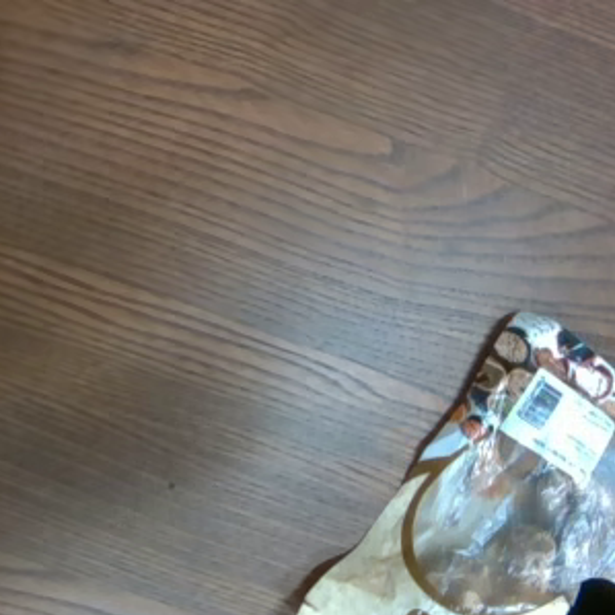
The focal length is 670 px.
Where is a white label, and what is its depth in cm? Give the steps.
Position in the image: (558, 424)
Edges: (521, 398), (602, 455)
Span in the image = sqrt((602 - 521)^2 + (455 - 398)^2) = 99 px
True span ≈ 5.0 cm
Depth = focal length * true span / span in the image = 670 * 5.0 / 99 = 33.8 cm
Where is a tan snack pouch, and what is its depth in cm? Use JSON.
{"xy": [572, 484], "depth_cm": 34.4}
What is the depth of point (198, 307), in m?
0.369
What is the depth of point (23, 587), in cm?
37.4
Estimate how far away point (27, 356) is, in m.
0.367
